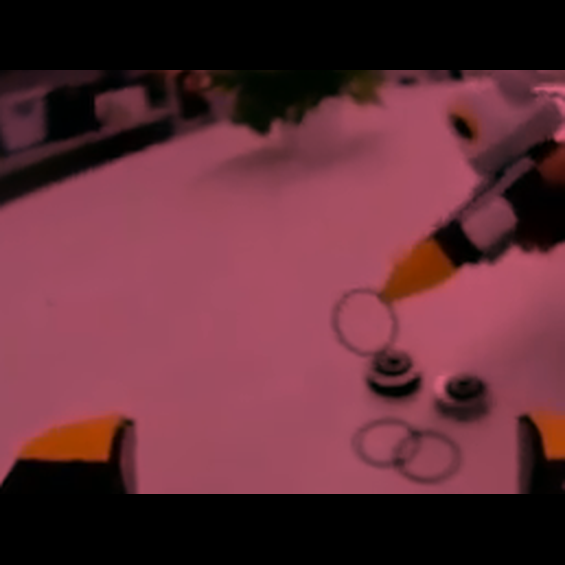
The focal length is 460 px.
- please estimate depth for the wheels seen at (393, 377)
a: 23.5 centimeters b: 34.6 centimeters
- b
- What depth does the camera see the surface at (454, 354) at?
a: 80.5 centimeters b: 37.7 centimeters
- b
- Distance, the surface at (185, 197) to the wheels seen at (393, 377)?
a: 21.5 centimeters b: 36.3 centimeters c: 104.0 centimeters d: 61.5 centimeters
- d
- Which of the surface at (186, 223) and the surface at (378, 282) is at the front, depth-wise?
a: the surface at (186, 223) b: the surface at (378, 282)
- b
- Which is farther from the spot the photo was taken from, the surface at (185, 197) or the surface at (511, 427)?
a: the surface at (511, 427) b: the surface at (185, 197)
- b
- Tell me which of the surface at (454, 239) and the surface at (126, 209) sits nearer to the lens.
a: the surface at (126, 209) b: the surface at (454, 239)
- b
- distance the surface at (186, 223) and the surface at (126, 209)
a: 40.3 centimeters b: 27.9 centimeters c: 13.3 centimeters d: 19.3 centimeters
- d
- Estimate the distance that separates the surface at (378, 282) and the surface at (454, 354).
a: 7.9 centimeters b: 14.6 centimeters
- b
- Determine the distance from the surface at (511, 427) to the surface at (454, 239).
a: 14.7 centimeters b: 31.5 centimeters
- a
